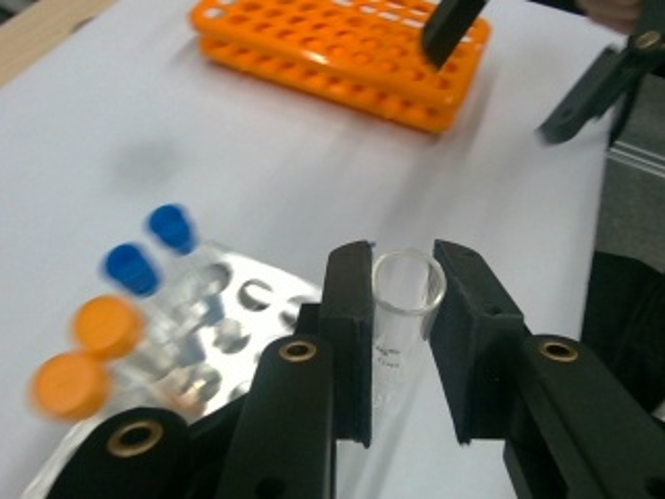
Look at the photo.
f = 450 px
<question>Camera distance of the surface at (x=445, y=34), in mm? Answer in a sentence.</question>
<answer>The camera is separated from the surface at (x=445, y=34) by 208 mm.</answer>
<question>Tell me the distance from the viewpoint to the orange caps seen at (x=94, y=348). (in mm) Answer in a sentence.</question>
<answer>The estimated depth of the orange caps seen at (x=94, y=348) from the camera is 153 mm.</answer>
<question>Can you measure the orange caps seen at (x=94, y=348) to the blue caps seen at (x=131, y=269), in mm? Answer in a sentence.</question>
<answer>As the crow flies, the orange caps seen at (x=94, y=348) to the blue caps seen at (x=131, y=269) is 31 mm.</answer>
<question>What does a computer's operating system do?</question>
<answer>It manages the computer's hardware and lets other programs run on it.</answer>
<question>Quick one: how much further out is the surface at (x=412, y=161) than the blue caps seen at (x=131, y=269), in mm? Answer in a sentence.</question>
<answer>Measured from the camera, the surface at (x=412, y=161) sits behind the blue caps seen at (x=131, y=269) by 201 mm.</answer>
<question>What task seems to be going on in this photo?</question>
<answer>A robotic gripper seems to be handling a test tube near some tube racks.</answer>
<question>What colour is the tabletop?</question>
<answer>White</answer>
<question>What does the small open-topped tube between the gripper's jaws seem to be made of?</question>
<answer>Clear glass</answer>
